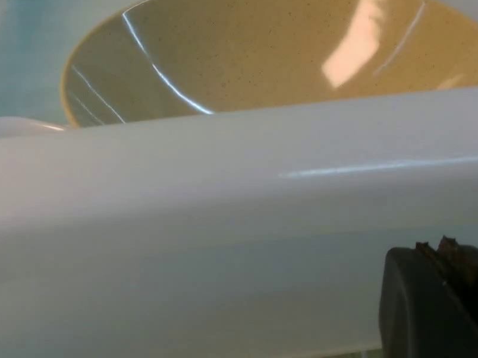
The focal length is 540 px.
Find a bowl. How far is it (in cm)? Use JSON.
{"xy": [285, 43], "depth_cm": 37.2}
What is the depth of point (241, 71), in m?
0.372
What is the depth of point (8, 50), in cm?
48.8
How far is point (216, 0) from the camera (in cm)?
36.8
